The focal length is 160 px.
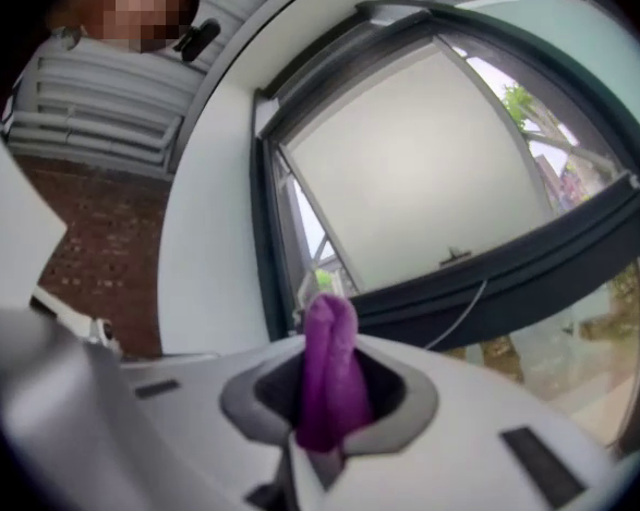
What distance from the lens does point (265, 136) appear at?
60.1 centimetres

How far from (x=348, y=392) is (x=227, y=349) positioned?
0.346 m

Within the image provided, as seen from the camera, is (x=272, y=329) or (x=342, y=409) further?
(x=272, y=329)

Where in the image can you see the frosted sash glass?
[436,167]

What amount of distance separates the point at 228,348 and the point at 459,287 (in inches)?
17.83

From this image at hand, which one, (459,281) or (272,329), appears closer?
(459,281)

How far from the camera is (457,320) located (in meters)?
0.207

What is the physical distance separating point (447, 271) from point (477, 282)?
0.159 ft

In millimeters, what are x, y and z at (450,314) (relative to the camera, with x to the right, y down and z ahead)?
(213, 97, 214)

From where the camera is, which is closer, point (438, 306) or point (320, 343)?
point (320, 343)

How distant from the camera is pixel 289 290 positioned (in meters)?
0.439

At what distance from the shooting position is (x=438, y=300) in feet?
0.719

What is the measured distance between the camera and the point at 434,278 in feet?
0.745

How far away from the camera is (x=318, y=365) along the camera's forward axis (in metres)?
0.080

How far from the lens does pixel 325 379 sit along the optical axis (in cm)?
7.6

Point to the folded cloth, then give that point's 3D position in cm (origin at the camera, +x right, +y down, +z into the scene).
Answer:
[330, 369], at (0.5, 6.2, 7.7)

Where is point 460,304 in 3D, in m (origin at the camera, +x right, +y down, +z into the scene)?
(0.225, 0.079, 0.206)

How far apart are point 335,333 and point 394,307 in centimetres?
22.0

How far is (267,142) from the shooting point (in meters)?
0.601
